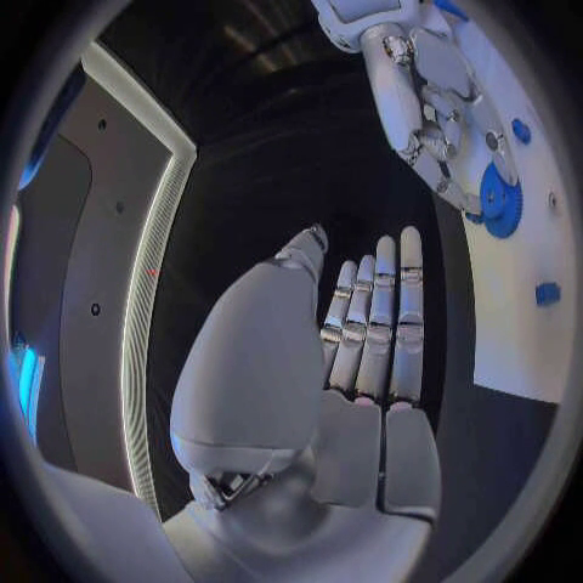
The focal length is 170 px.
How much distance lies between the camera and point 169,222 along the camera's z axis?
2.856ft

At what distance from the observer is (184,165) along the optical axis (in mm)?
930
